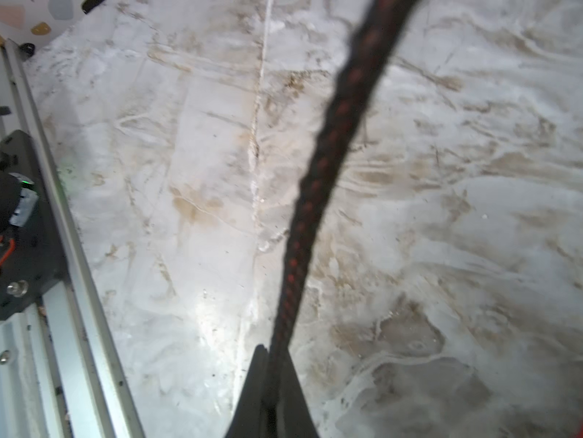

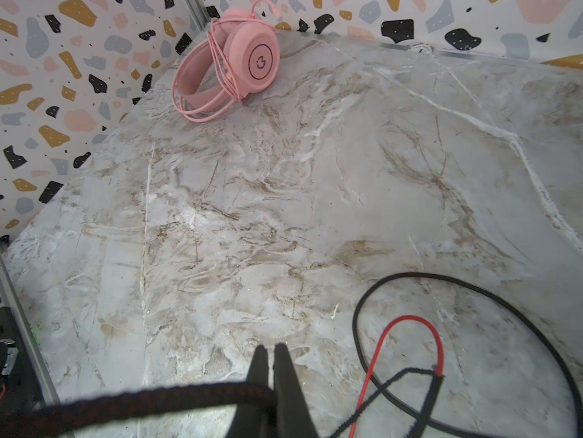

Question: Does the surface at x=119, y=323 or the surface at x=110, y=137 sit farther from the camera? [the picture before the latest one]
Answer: Probably the surface at x=110, y=137.

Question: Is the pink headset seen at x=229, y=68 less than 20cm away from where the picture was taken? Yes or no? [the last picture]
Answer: No

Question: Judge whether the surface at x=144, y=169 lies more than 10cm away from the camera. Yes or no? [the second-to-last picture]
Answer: Yes

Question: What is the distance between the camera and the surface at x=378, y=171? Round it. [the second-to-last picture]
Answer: That's 20cm.

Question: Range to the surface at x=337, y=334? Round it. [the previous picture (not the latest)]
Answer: The surface at x=337, y=334 sits about 16cm away.

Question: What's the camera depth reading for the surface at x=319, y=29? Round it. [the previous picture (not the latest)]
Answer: 25cm, roughly.

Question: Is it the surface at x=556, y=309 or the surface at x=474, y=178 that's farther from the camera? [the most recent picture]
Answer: The more distant is the surface at x=474, y=178.

